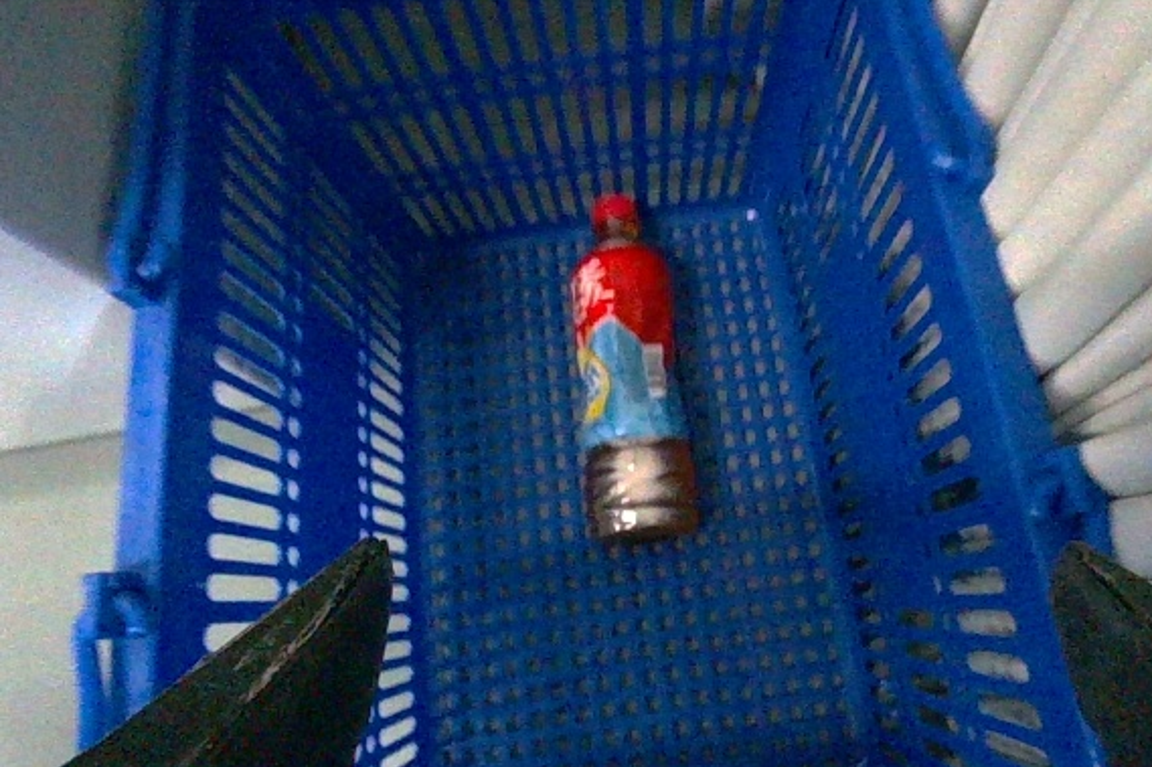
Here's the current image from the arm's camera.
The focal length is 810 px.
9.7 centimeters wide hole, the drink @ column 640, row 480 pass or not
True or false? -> True
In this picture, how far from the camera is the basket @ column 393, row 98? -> It's about 42.4 centimeters away.
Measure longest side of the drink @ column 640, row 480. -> 22.7 centimeters or so.
